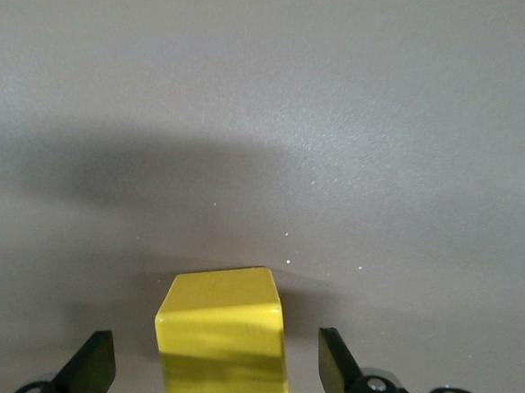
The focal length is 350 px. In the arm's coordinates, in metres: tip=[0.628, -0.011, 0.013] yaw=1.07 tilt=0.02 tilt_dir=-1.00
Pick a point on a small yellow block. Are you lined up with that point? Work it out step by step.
Small yellow block: pixel (218, 318)
Where the gripper would land: (216, 336)
Gap right in the picture ≈ 0.002 m
Gap up in the picture ≈ 0.023 m
Picture right, in the arm's axes = (cos(yaw), sin(yaw)) = (cos(1.07), sin(1.07)) = (0.480, 0.877)
Picture up, in the arm's axes = (-sin(yaw), cos(yaw)) = (-0.877, 0.480)
Move = gap right × picture right + gap up × picture up = 0.002 × (0.480, 0.877) + 0.023 × (-0.877, 0.480) = (-0.019, 0.013) m
Target = tip + move = (0.628, -0.011) + (-0.019, 0.013) = (0.609, 0.002) m
Length of the move = √((-0.019)² + 0.013²) = 0.023 m
Lined up (within 0.02 m)? 0.023 ≥ 0.02, so no
